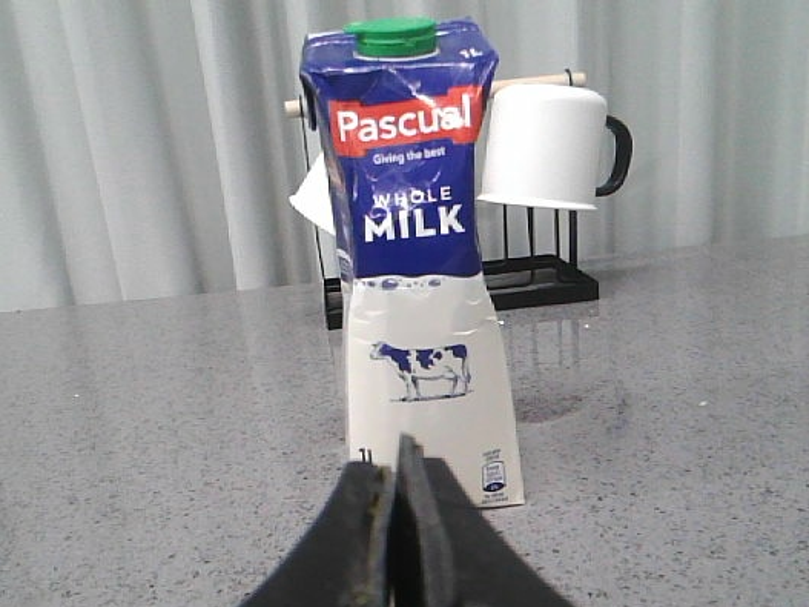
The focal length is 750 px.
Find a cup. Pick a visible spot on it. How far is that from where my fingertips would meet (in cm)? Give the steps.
Where the fingertips would meet: pixel (389, 553), depth ~ 11.6 cm
Cup: pixel (547, 126), depth ~ 54.1 cm
Ahead = object depth - fingertip depth = 54.1 - 11.6 = 42.5 cm
Right of the fingertips ~ 11.1 cm
Down from the fingertips ~ -18.3 cm
Straight-line distance = sqrt(ahead**2 + right**2 + down**2) = sqrt(42.5**2 + 11.1**2 + (-18.3)**2) = 47.6 cm
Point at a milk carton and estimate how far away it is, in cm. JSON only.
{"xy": [396, 85], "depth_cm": 26.8}
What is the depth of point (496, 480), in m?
0.320
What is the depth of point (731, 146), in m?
0.759
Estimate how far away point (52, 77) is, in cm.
68.7
